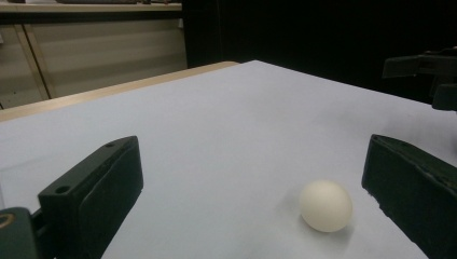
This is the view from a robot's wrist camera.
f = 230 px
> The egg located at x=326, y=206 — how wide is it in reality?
Approximately 0.039 meters.
